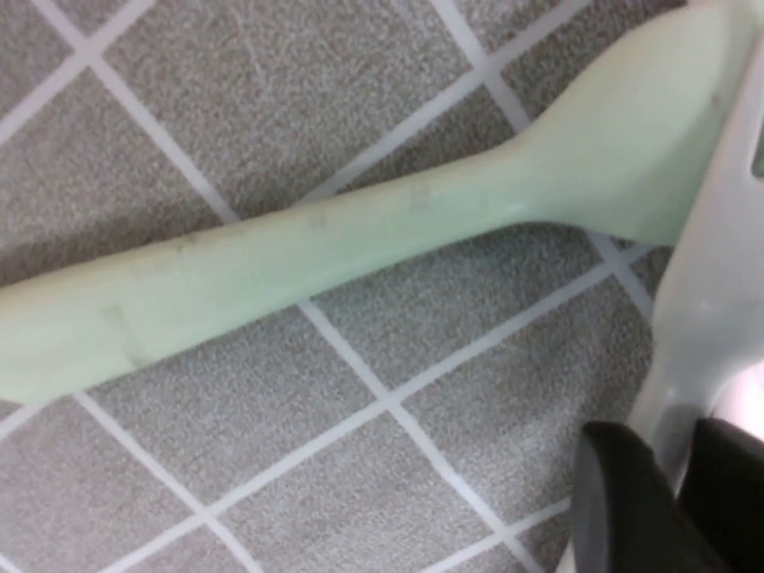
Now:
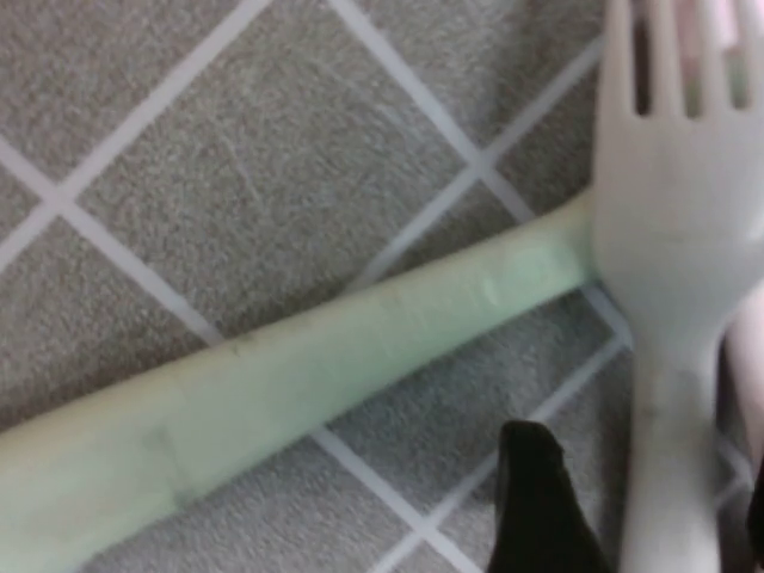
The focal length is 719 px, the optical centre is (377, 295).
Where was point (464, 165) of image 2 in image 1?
[470, 68]
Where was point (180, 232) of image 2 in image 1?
[190, 96]
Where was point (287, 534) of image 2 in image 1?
[266, 379]
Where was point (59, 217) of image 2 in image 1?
[88, 68]
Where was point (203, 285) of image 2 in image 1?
[207, 149]
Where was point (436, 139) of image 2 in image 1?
[443, 36]
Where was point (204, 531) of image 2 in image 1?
[197, 361]
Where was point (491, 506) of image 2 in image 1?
[452, 396]
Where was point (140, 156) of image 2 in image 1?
[158, 20]
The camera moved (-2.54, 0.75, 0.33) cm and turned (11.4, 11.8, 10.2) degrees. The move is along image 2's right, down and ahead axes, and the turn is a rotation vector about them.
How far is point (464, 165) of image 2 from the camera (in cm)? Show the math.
In image 1: (470, 68)
Lens distortion: small
Without the rotation = (470, 68) rotated by (-11.4, -11.8, -10.2) degrees = (293, 218)
Disparity in x = 293 - 464 = -171 px
Pixels from centre = 293 - 377 = -84 px
Depth = (focal length * move right - pixels from centre * move ahead) / disparity = (719 * (-2.54) - (-84) * 0.33) / (-171) = (-1826.26 - (-27.72)) / (-171) = -1798.54 / (-171) = 10.5 cm
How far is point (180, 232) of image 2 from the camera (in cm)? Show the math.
In image 1: (190, 96)
Lens distortion: small
Without the rotation = (190, 96) rotated by (-11.4, -11.8, -10.2) degrees = (7, 285)
Disparity in x = 7 - 180 = -173 px
Pixels from centre = 7 - 377 = -370 px
Depth = (focal length * move right - pixels from centre * move ahead) / disparity = (719 * (-2.54) - (-370) * 0.33) / (-173) = (-1826.26 - (-122.1)) / (-173) = -1704.16 / (-173) = 9.9 cm
